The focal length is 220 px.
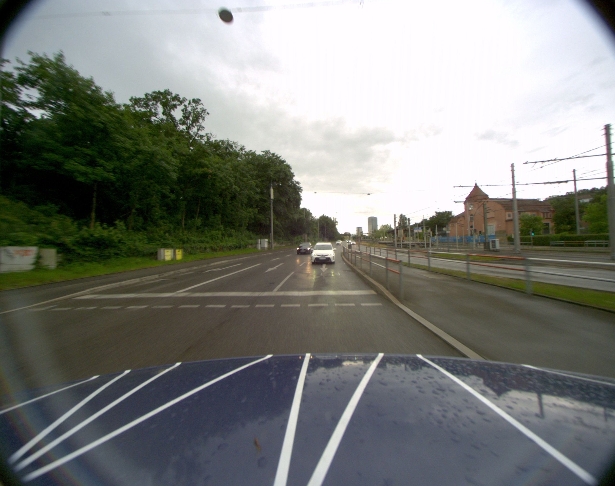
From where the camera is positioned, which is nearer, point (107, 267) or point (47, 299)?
point (47, 299)

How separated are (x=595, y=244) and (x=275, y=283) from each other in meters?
42.8

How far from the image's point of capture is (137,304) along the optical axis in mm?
6519

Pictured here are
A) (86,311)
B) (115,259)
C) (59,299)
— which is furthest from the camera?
(115,259)

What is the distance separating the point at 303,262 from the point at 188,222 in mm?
18353

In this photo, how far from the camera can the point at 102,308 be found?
6219 mm

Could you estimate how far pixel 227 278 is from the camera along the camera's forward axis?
10930 millimetres

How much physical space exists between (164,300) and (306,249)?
2204 cm

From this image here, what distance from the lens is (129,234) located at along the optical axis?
1700cm

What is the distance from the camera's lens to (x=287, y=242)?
53.7 metres

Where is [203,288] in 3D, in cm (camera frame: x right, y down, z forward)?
(-411, 169, 847)

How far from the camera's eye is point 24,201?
14.6 meters

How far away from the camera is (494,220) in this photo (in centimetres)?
6254

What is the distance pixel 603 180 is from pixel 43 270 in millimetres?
33628

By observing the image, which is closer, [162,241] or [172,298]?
[172,298]

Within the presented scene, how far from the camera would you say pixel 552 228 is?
4771 centimetres

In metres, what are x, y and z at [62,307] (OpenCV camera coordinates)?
(-7.40, 1.86, 6.49)

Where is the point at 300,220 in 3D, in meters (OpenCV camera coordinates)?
(-2.05, -6.52, 57.27)

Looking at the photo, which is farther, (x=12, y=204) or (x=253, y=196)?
(x=253, y=196)

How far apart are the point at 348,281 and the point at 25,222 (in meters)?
18.5

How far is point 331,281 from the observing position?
9.55m

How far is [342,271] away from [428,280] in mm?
5204

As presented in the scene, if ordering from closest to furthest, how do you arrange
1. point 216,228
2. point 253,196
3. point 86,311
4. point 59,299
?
point 86,311
point 59,299
point 216,228
point 253,196
